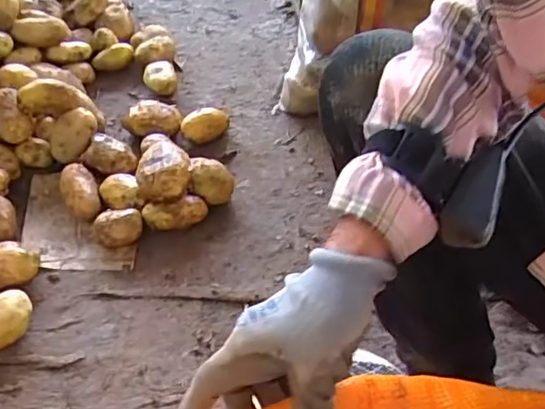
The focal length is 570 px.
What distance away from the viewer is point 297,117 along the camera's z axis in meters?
1.04

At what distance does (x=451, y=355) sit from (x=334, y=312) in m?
0.23

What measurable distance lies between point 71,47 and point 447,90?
0.89m

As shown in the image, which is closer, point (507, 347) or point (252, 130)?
point (507, 347)

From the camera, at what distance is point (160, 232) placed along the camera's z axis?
2.768ft

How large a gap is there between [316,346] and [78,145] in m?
0.73

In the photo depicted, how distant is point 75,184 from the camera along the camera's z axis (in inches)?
34.17

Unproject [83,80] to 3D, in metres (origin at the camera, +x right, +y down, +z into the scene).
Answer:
(-0.348, -0.228, 1.039)

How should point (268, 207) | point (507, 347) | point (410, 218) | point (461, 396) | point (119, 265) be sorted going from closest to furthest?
1. point (410, 218)
2. point (461, 396)
3. point (507, 347)
4. point (119, 265)
5. point (268, 207)

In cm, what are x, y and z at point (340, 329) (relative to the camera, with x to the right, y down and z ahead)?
(4.2, 7.7, 35.3)

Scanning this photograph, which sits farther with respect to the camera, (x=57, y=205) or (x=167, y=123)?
(x=167, y=123)

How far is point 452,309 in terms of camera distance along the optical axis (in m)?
0.52

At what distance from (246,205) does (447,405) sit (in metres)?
0.52

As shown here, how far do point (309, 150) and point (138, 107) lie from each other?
1.013 ft

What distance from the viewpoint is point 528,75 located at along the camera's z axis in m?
0.39

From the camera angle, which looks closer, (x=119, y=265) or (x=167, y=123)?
(x=119, y=265)

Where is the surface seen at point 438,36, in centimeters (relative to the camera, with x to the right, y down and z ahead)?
(11.5, -11.6, 40.0)

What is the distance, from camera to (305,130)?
101.8 centimetres

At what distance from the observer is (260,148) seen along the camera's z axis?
99.8cm

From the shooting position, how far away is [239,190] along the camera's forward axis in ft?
3.01

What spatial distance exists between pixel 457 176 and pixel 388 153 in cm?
5.2

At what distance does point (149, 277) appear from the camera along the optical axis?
2.653 feet

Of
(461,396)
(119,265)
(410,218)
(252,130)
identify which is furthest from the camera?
(252,130)
